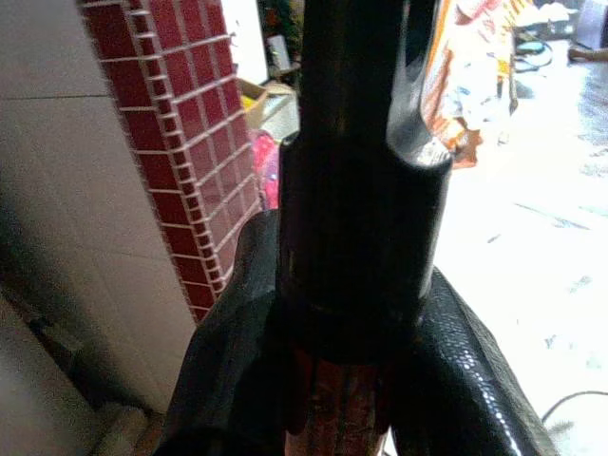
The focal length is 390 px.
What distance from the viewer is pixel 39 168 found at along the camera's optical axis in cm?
54.9

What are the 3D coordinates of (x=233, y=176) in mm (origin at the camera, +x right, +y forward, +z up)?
(-103, 552, 68)

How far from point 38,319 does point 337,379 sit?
36.39 inches

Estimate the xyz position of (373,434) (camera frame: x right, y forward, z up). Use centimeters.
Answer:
(1.3, 7.1, -3.9)

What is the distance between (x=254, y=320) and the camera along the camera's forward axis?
60 mm

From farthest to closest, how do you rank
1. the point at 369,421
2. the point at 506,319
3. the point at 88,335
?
1. the point at 506,319
2. the point at 88,335
3. the point at 369,421

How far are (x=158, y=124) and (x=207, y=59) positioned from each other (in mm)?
116

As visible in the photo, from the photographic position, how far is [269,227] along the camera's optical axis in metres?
0.083

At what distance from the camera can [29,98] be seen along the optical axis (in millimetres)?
478

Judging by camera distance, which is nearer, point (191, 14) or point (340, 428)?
point (340, 428)

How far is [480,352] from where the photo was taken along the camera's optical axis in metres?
0.057

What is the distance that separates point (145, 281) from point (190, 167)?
0.247 meters

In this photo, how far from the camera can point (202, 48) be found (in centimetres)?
46.1

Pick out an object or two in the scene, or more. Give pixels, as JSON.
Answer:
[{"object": "dark-and-red handle", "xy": [356, 191]}]

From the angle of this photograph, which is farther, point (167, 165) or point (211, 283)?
point (211, 283)

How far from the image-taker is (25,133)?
51.8 cm

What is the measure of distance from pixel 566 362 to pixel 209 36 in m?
0.987

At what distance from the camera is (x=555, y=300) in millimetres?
1017
